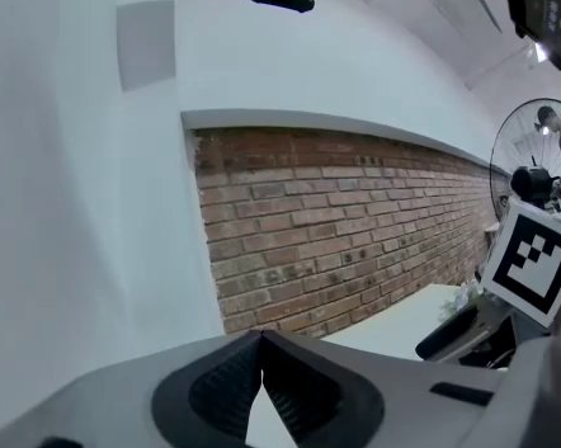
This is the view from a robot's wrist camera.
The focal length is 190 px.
(1) Quick one: point [241, 67] or point [364, 255], which is farther out from the camera?
Solution: Point [364, 255]
(2) Judging from the image, how far is point [191, 83] from point [364, 255]?
Solution: 89 centimeters
(3) point [191, 83] further than 85 centimeters from cam
Solution: No
(4) How far does point [229, 250] sit from point [170, 263]?
Solution: 25 centimeters
